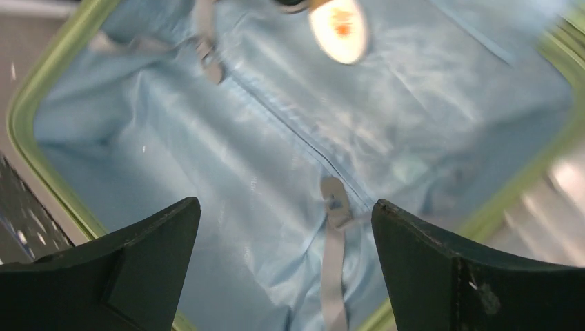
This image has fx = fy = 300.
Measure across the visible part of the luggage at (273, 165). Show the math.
Actual span ~ 48.7 cm
Edges: (29, 165), (550, 165)
Span in the image = 550 - 29 = 521 px
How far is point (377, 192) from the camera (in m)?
0.348
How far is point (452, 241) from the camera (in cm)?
8.9
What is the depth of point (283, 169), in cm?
37.4
